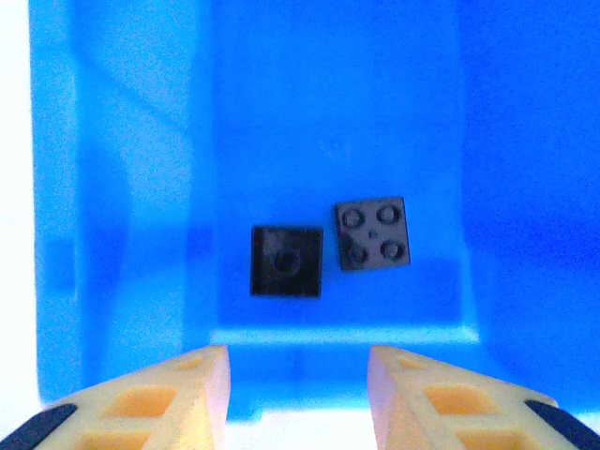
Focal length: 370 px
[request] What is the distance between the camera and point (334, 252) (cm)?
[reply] 18.7
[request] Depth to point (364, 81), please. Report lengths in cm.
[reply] 18.6
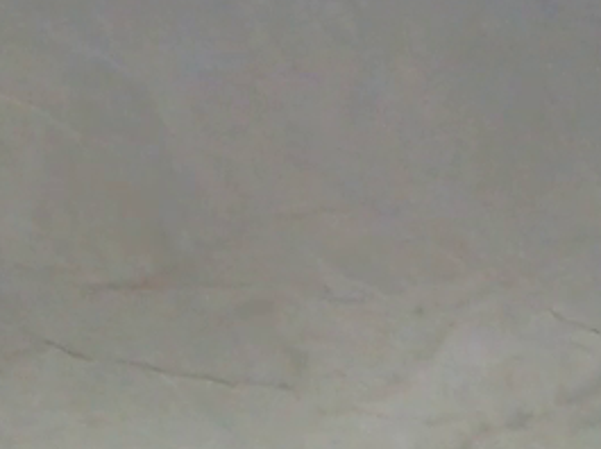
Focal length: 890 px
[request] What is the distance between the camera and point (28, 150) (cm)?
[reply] 20.2
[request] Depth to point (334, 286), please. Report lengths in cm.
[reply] 22.1
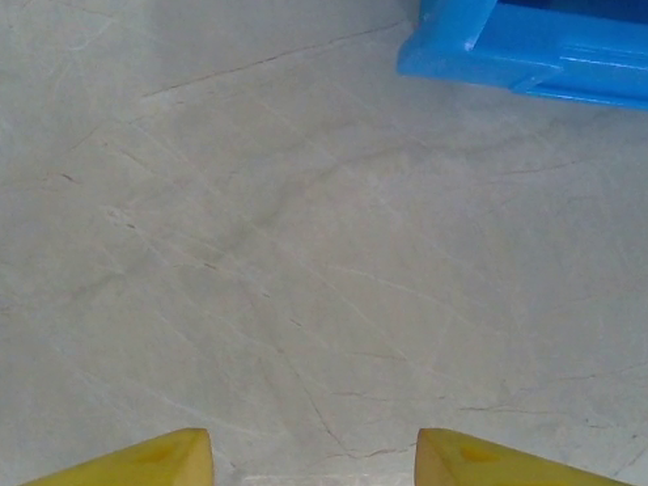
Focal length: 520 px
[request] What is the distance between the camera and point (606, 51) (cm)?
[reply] 15.1
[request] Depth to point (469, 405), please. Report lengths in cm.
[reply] 21.2
